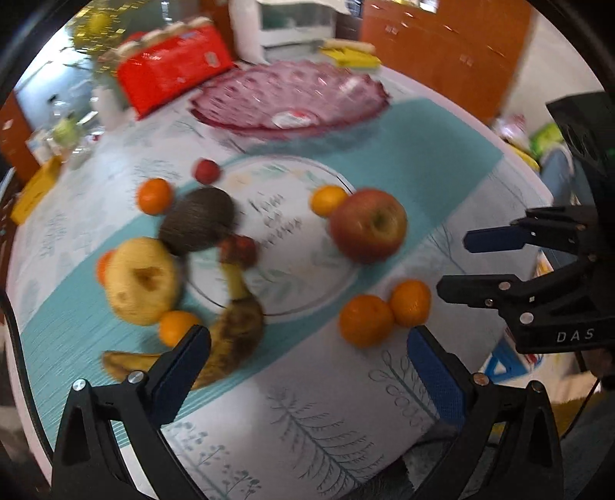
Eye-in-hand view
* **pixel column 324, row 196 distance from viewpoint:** 21.4 cm
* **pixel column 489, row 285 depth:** 9.7 cm
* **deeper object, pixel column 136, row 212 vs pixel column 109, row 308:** pixel column 136, row 212
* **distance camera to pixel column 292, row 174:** 26.3 cm
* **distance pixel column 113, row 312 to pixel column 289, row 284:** 19.1 cm
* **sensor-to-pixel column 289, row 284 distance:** 20.2 cm
